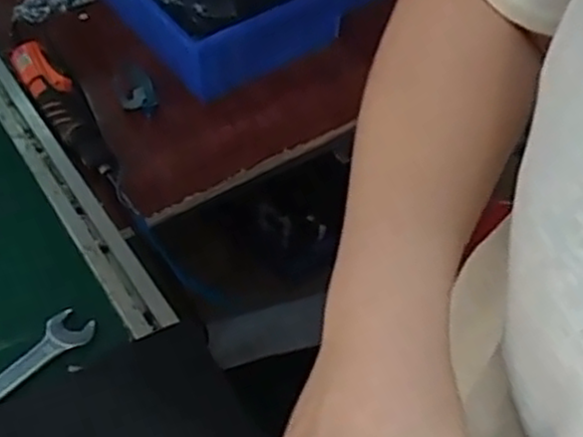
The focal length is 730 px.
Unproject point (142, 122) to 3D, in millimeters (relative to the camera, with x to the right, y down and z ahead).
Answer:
(-165, -104, 796)

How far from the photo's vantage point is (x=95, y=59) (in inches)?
34.07

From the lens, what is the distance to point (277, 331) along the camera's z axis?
1135 mm

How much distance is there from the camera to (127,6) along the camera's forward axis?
89.6cm

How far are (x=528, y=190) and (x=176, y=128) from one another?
0.58 metres

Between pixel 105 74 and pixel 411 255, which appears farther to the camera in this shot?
pixel 105 74

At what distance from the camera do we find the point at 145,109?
79.6 cm

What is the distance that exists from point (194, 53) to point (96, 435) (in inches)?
17.13

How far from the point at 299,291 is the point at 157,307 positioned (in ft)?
1.89

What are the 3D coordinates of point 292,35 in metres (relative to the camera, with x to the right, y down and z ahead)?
(-0.004, -0.201, 0.837)

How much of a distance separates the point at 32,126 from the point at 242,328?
48.8 centimetres

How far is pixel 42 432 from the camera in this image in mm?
496

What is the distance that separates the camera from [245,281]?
1125 millimetres

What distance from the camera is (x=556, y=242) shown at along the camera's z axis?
0.23 m

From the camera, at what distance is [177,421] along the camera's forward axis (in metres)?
0.52

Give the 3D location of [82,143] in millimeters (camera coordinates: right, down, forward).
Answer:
(-220, -78, 748)

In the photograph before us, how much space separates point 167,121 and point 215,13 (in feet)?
0.40

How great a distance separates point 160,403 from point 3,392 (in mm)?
134

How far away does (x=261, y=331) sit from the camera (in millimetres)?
1128
